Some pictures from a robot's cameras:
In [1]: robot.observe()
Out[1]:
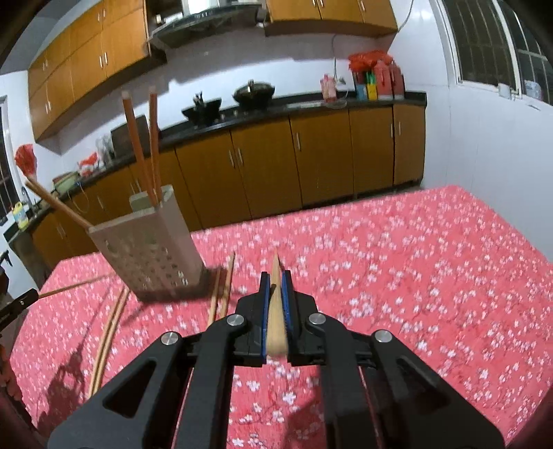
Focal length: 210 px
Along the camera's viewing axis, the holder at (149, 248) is 0.22 m out.
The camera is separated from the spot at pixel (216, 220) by 1.49 m.
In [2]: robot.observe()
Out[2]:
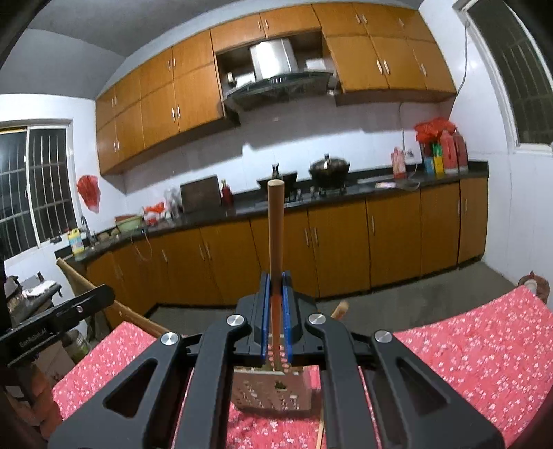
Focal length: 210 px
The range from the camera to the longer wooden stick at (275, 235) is 0.10 m.
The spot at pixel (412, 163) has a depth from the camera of 1.60 m.
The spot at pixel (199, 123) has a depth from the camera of 1.44 m.
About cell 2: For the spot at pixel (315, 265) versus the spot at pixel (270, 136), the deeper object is the spot at pixel (270, 136).
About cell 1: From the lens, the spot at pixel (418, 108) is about 1.21 m away.
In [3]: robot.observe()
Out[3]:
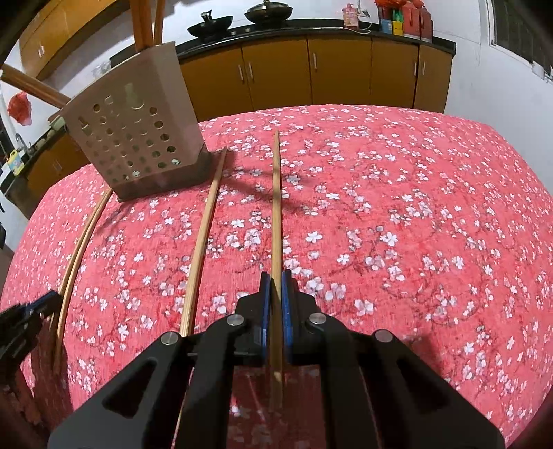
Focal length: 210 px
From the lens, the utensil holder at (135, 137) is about 0.15 m away.
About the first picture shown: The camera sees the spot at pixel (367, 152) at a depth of 1.37 m.
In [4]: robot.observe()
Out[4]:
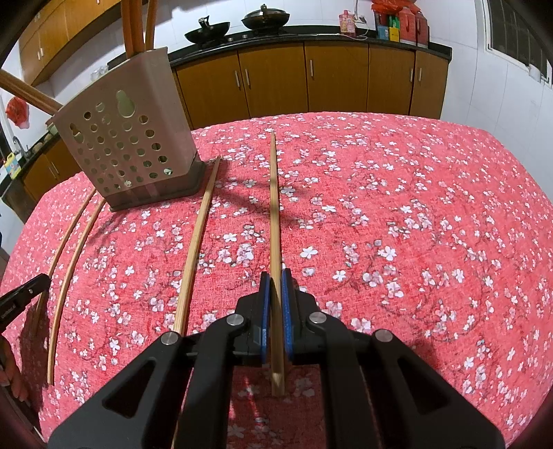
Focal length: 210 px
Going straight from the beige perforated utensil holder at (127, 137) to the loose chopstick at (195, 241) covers 0.11 m.
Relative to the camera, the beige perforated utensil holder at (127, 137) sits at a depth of 0.14 m.
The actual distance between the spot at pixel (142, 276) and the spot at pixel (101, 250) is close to 0.08 m.
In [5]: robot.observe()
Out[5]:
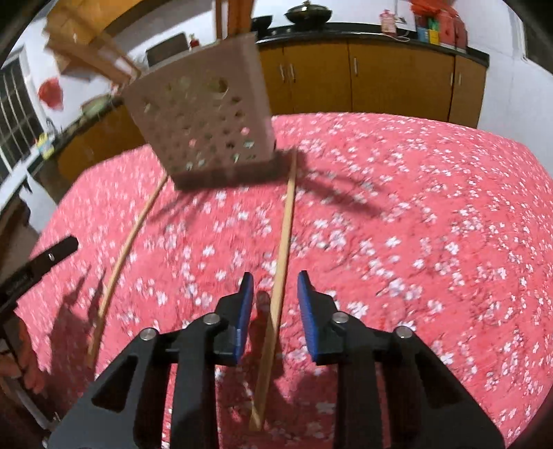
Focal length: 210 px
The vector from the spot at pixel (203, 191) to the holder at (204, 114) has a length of 0.09 m.
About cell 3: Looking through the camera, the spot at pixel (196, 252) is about 0.15 m away.
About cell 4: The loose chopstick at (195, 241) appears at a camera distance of 0.15 m.
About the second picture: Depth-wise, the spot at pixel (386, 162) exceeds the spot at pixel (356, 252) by 0.32 m.
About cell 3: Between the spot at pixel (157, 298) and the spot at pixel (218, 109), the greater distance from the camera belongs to the spot at pixel (218, 109).
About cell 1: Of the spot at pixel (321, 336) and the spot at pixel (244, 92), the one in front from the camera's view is the spot at pixel (321, 336).
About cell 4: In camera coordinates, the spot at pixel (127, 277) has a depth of 0.14 m.
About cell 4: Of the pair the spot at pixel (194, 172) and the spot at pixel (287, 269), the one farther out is the spot at pixel (194, 172).
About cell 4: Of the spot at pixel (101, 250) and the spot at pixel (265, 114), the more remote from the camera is the spot at pixel (265, 114).
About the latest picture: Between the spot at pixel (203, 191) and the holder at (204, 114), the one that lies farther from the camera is the spot at pixel (203, 191).
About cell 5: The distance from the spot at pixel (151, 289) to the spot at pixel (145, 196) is 0.15 m.
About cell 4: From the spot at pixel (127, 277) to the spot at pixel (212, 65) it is 1.24 m.
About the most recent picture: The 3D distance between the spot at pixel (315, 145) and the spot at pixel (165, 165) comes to 0.17 m.
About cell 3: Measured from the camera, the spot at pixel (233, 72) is 0.98 m away.
